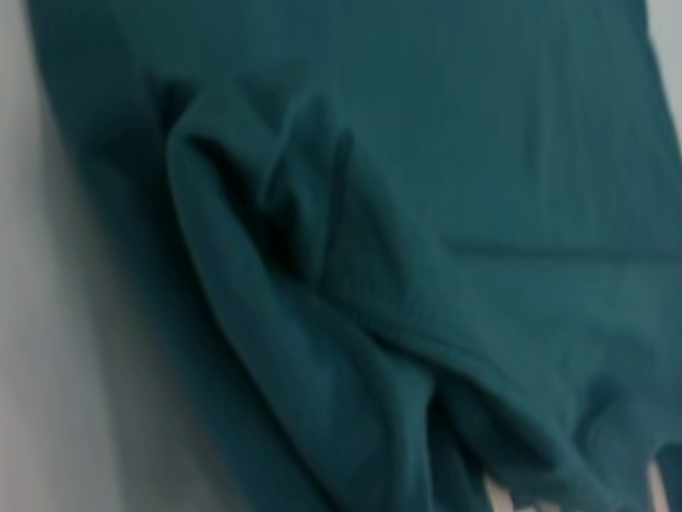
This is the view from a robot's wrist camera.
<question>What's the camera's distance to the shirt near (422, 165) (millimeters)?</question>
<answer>335mm</answer>
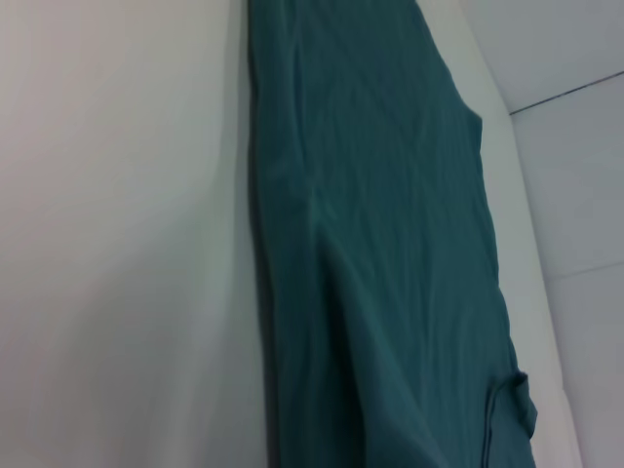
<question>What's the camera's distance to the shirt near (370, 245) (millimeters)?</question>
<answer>379mm</answer>
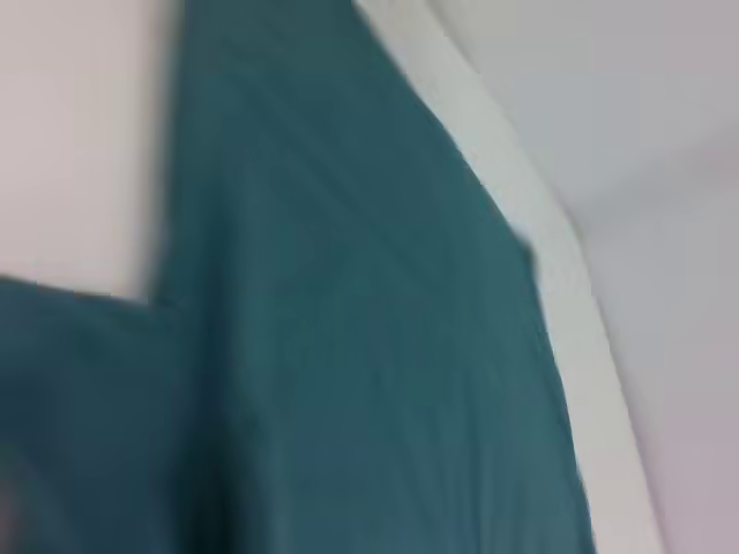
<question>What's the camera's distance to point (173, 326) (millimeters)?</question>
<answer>275mm</answer>
